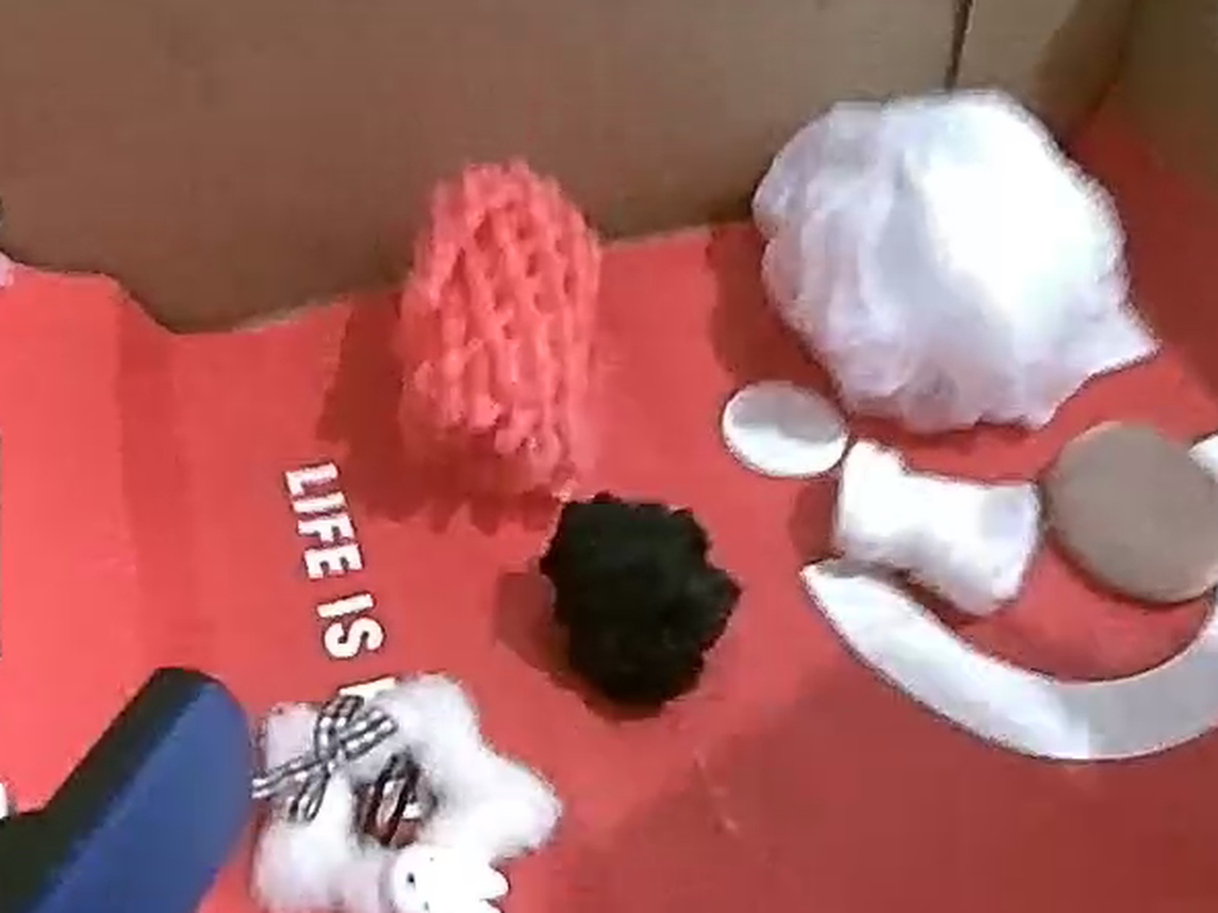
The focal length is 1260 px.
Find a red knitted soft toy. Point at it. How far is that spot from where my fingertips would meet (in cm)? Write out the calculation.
Where the fingertips would meet: at (759, 647), depth ≈ 13.1 cm
Red knitted soft toy: at (503, 297), depth ≈ 27.6 cm
Ahead = object depth - fingertip depth = 27.6 - 13.1 = 14.5 cm
Right of the fingertips ≈ -5.7 cm
Down from the fingertips ≈ -4.0 cm
Total distance = sqrt(ahead^2 + right^2 + down^2) = sqrt(14.5^2 + (-5.7)^2 + (-4.0)^2) = 16.1 cm
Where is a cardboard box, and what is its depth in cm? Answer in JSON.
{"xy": [217, 75], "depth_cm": 27.3}
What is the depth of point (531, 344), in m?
0.272
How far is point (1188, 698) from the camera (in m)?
0.279
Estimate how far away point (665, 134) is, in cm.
34.5
